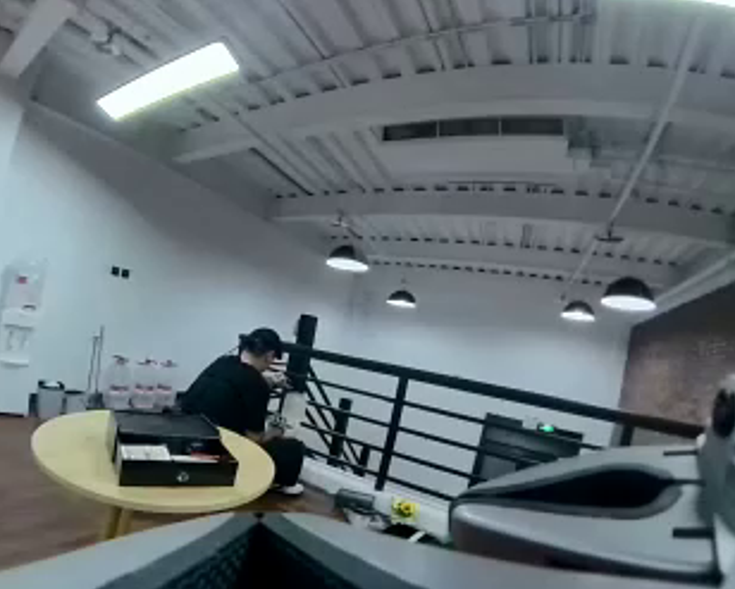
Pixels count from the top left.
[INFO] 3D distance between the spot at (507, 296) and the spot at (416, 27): 507 cm.
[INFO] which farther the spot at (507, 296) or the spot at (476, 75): The spot at (507, 296).
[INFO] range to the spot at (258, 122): 291 cm.
